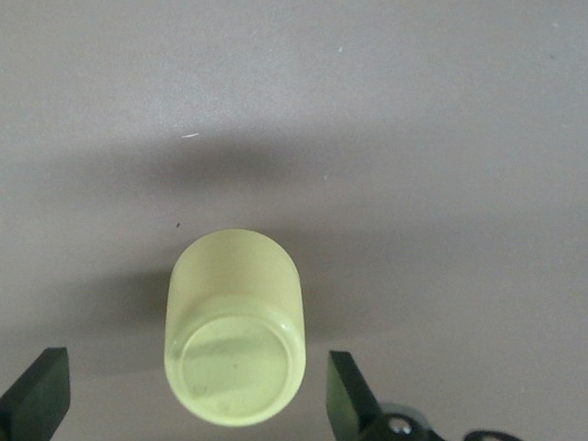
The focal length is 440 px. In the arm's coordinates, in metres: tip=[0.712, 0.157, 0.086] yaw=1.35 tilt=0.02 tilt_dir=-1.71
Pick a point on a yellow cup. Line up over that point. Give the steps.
Yellow cup: pixel (233, 328)
Going straight down, the gripper lands at: (203, 356)
Gap right in the image ≈ 0.012 m
Gap up in the image ≈ 0.012 m
Image right, in the arm's axes = (cos(yaw), sin(yaw)) = (cos(1.35), sin(1.35)) = (0.219, 0.976)
Image up, in the arm's axes = (-sin(yaw), cos(yaw)) = (-0.976, 0.219)
Move = gap right * image right + gap up * image up = 0.012 * (0.219, 0.976) + 0.012 * (-0.976, 0.219) = (-0.009, 0.014) m
Goal = tip + move = (0.712, 0.157) + (-0.009, 0.014) = (0.703, 0.171) m
Length of the move = sqrt((-0.009)^2 + 0.014^2) = 0.017 m
Already lined up (within 0.02 m)? 0.017 < 0.02, so yes
